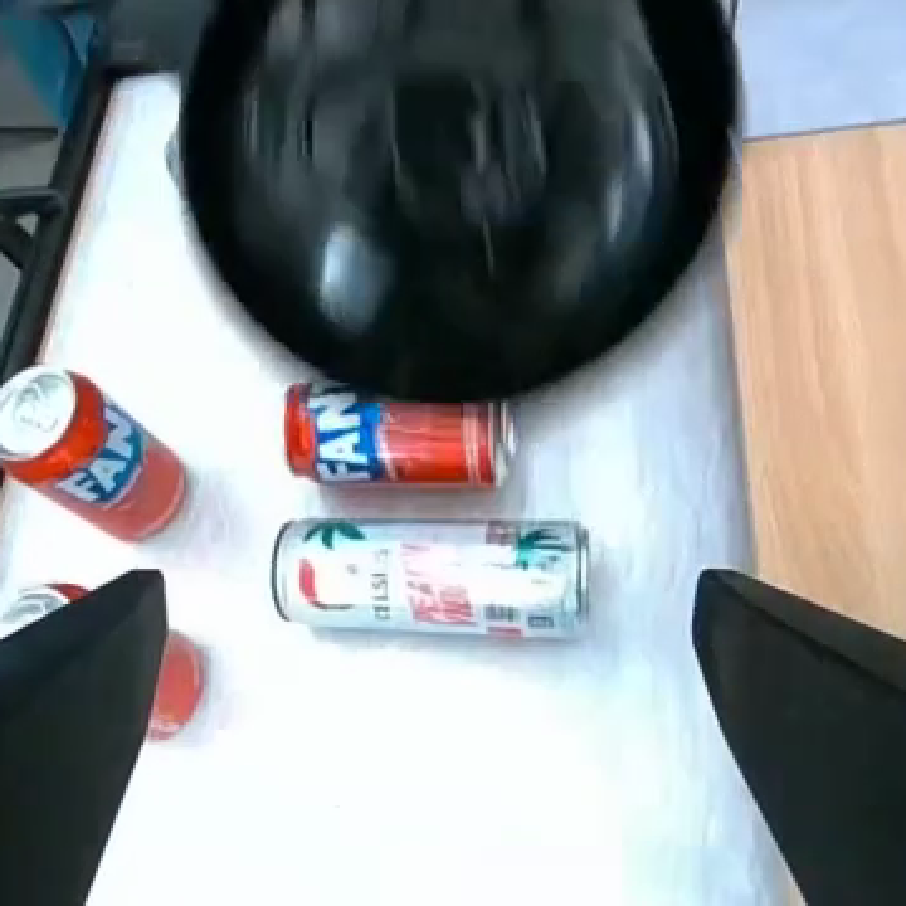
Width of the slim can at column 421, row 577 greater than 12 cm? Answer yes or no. no
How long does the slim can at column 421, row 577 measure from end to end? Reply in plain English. 15.5 cm.
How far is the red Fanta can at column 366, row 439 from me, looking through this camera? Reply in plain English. That's 43.0 cm.
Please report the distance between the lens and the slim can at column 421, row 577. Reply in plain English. About 39.7 cm from the camera.
